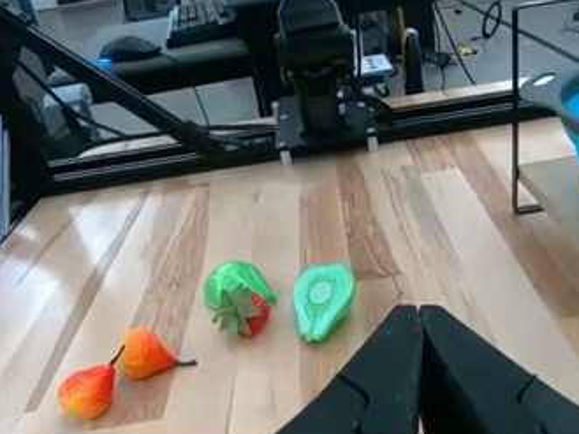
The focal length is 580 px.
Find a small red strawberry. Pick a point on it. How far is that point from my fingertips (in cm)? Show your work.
Where the fingertips would meet: pixel (423, 329), depth ≈ 10.9 cm
Small red strawberry: pixel (241, 317), depth ≈ 40.5 cm
Forward = object depth - fingertip depth = 40.5 - 10.9 = 29.6 cm
Right of the fingertips ≈ -9.9 cm
Down from the fingertips ≈ 4.2 cm
Total distance = √(forward² + right² + down²) = √(29.6² + (-9.9)² + 4.2²) = 31.5 cm
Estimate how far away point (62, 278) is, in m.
0.525
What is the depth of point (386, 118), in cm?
73.9
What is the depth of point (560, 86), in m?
0.422
